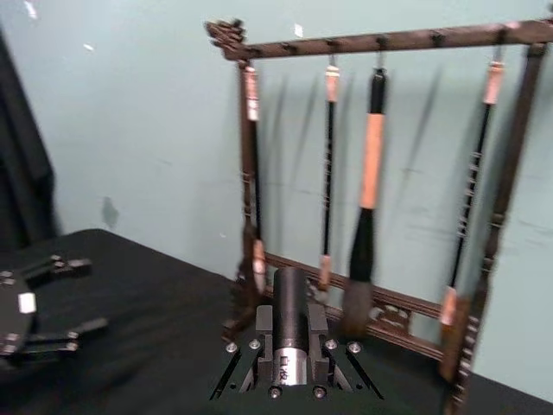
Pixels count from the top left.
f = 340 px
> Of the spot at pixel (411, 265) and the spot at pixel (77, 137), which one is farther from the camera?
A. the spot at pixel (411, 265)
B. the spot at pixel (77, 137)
B
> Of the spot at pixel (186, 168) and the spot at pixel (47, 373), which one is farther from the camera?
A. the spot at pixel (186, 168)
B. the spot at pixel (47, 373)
A
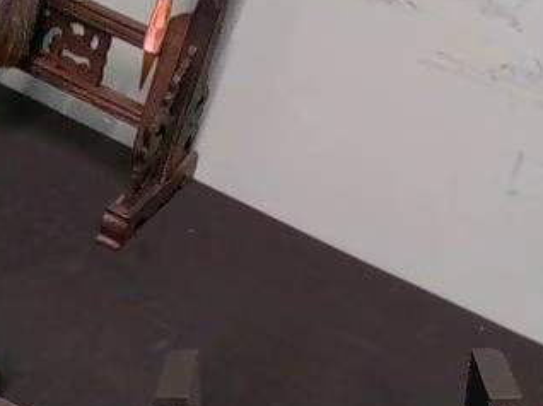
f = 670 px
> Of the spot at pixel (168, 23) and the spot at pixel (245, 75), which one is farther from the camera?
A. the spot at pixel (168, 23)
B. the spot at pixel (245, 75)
B
